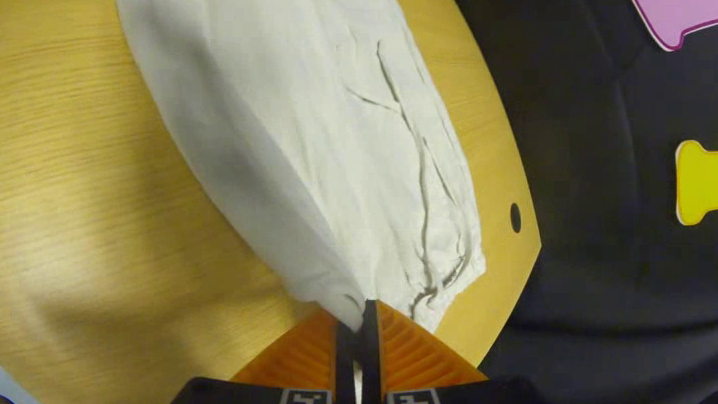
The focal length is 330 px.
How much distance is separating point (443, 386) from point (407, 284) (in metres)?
0.172

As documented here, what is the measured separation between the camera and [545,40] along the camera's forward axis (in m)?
0.410

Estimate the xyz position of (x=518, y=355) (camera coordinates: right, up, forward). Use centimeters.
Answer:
(31.7, -35.9, 52.0)

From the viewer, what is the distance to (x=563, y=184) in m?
0.514

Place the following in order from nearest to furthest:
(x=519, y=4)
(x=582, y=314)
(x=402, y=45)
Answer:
(x=402, y=45) < (x=519, y=4) < (x=582, y=314)

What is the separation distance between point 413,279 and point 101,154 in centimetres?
23.1

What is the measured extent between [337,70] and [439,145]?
13.7 centimetres

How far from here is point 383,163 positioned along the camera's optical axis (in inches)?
9.71

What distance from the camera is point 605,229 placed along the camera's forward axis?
1.553 feet

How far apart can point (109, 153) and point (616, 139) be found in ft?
2.028

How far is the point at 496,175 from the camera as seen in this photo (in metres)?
0.431

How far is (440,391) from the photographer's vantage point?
0.070 meters

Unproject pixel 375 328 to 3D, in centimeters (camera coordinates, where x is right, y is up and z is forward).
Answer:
(0.7, -5.7, 11.8)

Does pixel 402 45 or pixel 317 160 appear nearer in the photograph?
pixel 317 160

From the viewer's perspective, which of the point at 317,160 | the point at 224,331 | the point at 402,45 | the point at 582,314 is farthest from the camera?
the point at 582,314

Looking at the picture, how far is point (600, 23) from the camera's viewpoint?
31.8cm

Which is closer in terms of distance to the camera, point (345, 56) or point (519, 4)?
point (345, 56)

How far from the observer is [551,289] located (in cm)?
58.3

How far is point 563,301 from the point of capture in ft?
1.835

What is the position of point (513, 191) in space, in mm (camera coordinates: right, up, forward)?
(253, 13, 483)

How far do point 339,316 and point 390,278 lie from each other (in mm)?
104

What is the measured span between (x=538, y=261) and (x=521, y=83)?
1.360 ft

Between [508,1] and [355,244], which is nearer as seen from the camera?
[355,244]
